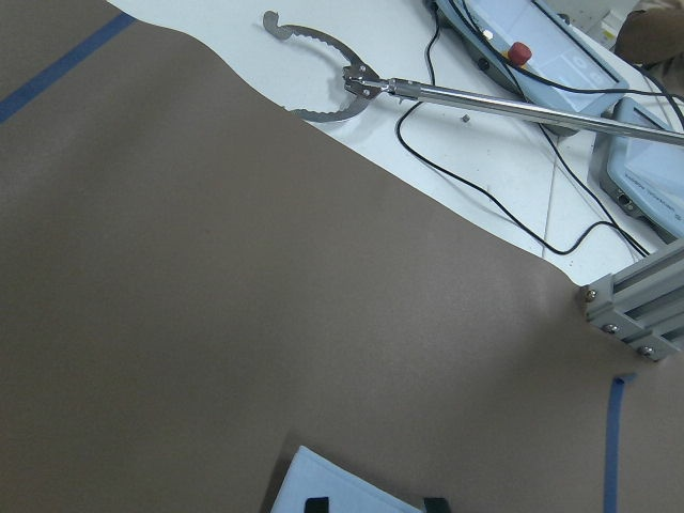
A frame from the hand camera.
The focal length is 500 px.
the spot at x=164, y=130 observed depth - 28.9 centimetres
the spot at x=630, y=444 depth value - 31.6 centimetres
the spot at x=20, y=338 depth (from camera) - 20.9 centimetres
